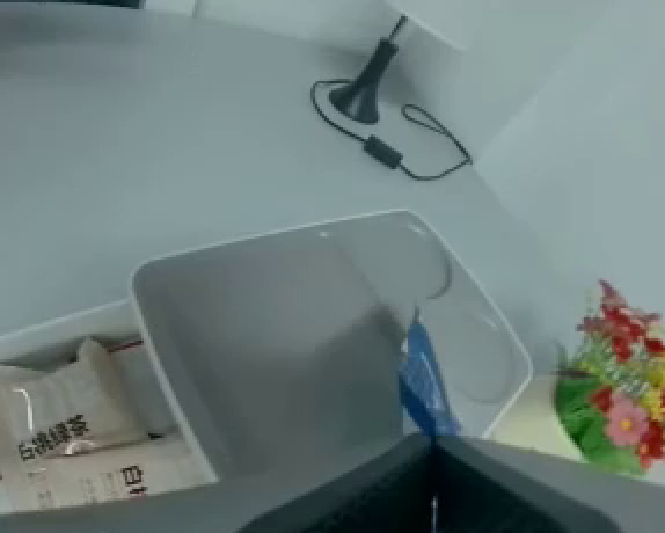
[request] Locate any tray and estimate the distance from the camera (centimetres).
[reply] 262,253, 24.0 centimetres
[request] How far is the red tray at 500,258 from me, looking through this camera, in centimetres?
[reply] not in the image
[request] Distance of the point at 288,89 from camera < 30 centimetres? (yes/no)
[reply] no
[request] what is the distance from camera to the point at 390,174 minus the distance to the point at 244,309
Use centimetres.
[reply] 30.8
